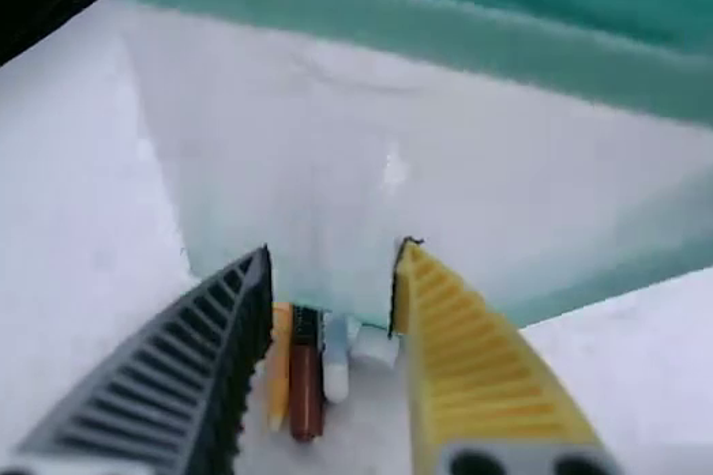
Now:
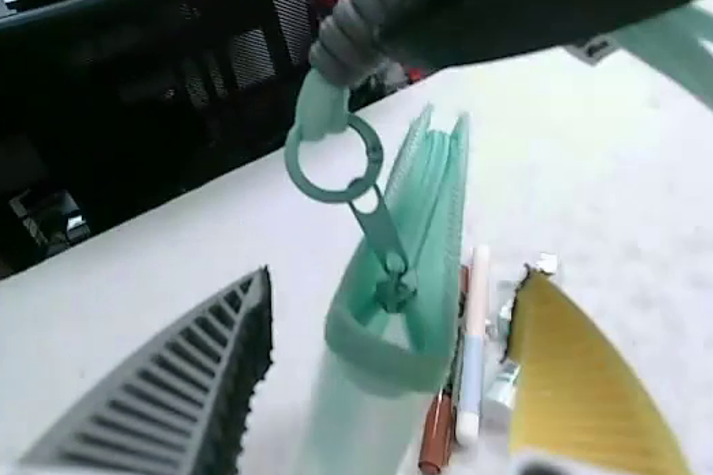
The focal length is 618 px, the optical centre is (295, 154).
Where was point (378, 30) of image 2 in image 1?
moved
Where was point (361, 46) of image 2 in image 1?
moved
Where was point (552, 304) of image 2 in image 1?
on the gripper
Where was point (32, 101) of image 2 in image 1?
out of view
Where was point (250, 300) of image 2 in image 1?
on the gripper
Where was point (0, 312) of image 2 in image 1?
out of view
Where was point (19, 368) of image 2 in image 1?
out of view
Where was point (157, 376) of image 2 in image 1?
on the gripper
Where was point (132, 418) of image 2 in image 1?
on the gripper
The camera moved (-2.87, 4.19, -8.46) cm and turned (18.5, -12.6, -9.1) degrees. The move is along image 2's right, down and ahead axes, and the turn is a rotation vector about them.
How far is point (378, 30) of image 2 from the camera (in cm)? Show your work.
Match in image 1: it moved, so can't triangulate
Estimated depth ≈ 12.7 cm
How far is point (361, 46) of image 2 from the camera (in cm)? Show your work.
Match in image 1: it moved, so can't triangulate
Estimated depth ≈ 12.9 cm
